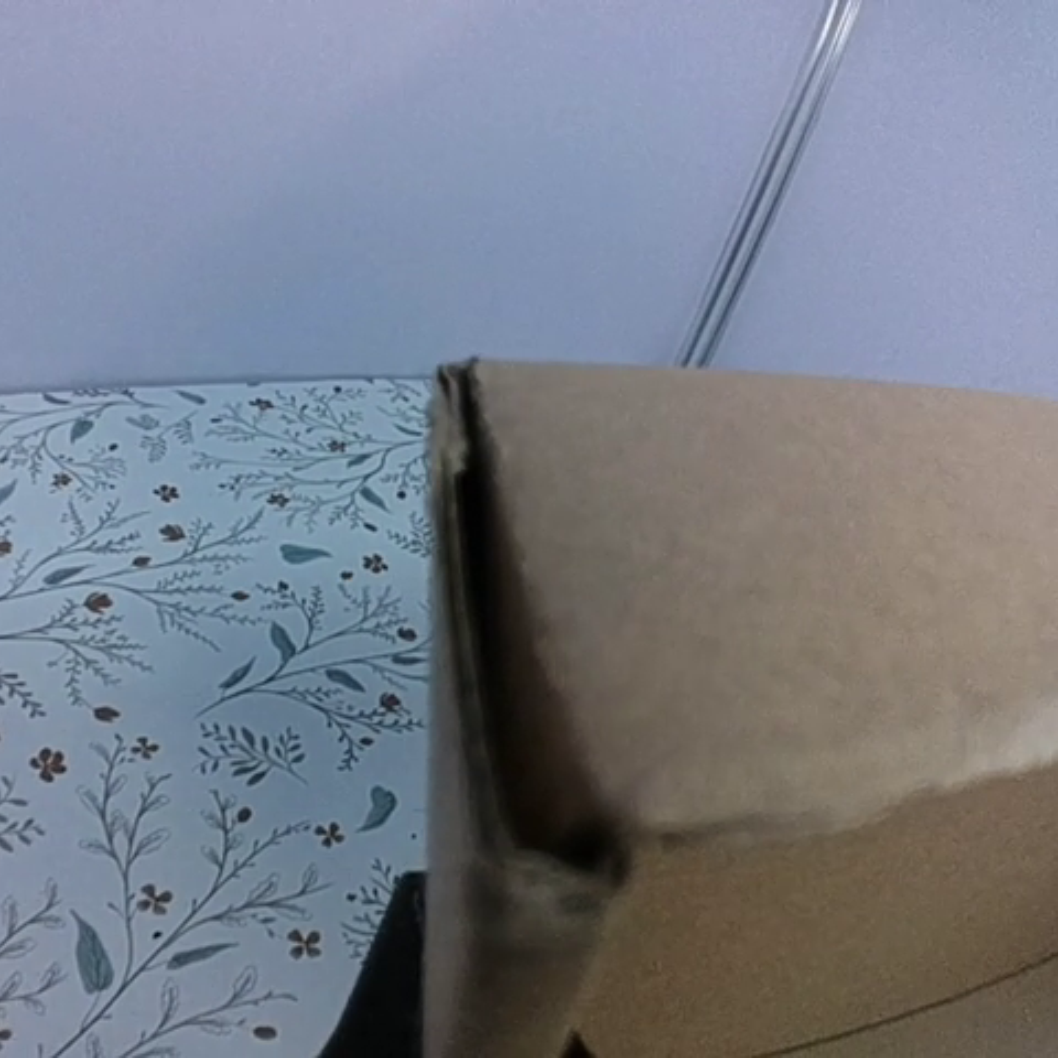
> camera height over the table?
~11.7 inches
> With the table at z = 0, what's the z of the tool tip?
~8.0 inches
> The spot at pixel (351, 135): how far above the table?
~8.4 inches
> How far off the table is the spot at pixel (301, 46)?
~10.8 inches
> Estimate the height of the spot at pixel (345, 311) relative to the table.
~2.5 inches
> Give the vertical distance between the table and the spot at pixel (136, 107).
~8.5 inches
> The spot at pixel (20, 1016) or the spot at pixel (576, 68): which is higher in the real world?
the spot at pixel (576, 68)
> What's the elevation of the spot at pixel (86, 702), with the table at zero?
~0.0 inches
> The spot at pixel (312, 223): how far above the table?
~5.5 inches
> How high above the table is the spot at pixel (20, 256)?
~4.2 inches
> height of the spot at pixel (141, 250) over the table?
~4.3 inches
